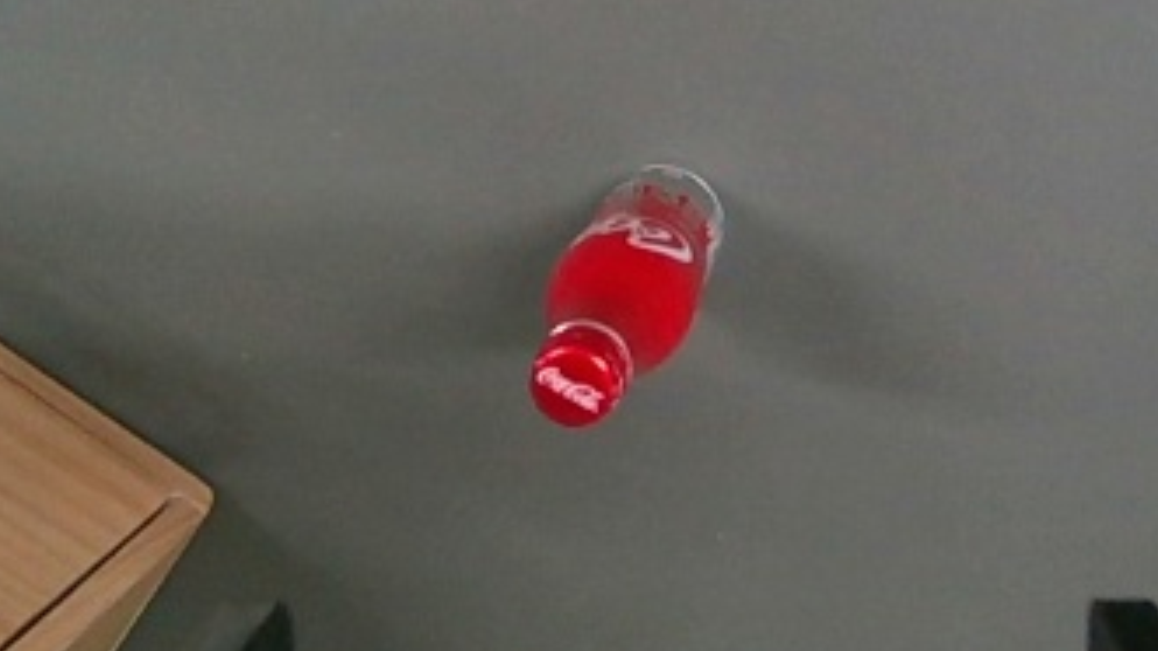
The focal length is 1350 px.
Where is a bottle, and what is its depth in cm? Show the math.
Location: (631, 271)
Opposite edges: (553, 272), (692, 321)
Apparent span = √((692 − 553)² + (321 − 272)²) = 147 px
Real span ≈ 5.2 cm
Distance from the camera = focal length × real span / apparent span = 1350 × 5.2 / 147 = 47.8 cm
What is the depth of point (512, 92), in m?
0.581
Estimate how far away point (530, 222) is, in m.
0.593
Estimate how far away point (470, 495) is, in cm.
62.4
